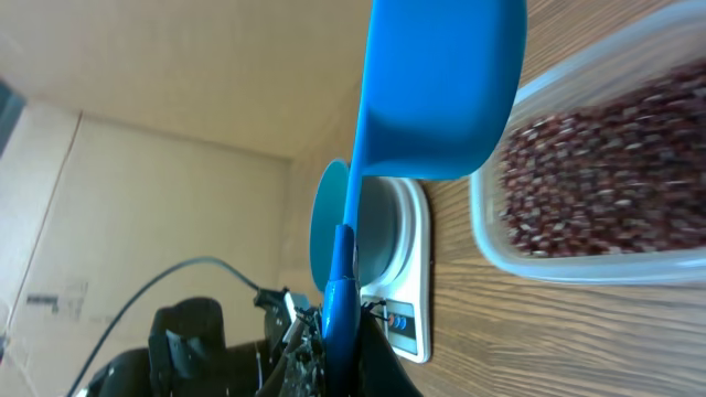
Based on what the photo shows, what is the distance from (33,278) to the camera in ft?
3.23

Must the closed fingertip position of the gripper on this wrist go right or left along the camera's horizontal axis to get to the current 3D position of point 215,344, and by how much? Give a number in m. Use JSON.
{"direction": "left", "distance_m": 0.138}

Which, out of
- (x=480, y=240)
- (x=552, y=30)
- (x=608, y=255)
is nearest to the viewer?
(x=608, y=255)

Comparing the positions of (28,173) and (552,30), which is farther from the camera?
(28,173)

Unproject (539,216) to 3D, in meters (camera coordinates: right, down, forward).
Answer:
(0.118, 0.012, 0.220)

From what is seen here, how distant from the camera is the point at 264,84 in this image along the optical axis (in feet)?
2.59

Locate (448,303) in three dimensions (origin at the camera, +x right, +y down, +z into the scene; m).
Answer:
(0.103, 0.112, 0.374)

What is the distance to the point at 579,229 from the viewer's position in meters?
0.20

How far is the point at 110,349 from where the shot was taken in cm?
102.8

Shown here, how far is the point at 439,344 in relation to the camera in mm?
375

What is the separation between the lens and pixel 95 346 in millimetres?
1011

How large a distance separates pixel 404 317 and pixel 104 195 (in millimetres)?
1047

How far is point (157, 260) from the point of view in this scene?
109.6 centimetres

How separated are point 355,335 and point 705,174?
0.633 feet

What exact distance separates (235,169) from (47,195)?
1.726ft

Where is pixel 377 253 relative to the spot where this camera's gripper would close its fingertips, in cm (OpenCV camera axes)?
(3.1, 2.6, 29.8)

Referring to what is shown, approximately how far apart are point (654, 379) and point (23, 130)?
1401 mm

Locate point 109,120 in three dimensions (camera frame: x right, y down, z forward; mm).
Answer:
(-739, -235, 1091)

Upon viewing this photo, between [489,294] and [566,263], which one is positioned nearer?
[566,263]

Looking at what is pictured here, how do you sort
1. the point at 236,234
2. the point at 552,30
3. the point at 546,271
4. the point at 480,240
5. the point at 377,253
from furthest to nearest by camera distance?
the point at 236,234, the point at 377,253, the point at 552,30, the point at 480,240, the point at 546,271

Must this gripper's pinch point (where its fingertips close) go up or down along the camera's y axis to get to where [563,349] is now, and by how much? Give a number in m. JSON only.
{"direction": "down", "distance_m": 0.072}

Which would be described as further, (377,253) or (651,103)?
(377,253)

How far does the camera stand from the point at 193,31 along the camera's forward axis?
64.2cm

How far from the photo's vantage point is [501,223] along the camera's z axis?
24.5cm

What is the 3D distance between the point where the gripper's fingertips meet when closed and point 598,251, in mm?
168

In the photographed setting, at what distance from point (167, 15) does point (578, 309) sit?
28.16 inches

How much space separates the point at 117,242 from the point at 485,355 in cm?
110.9
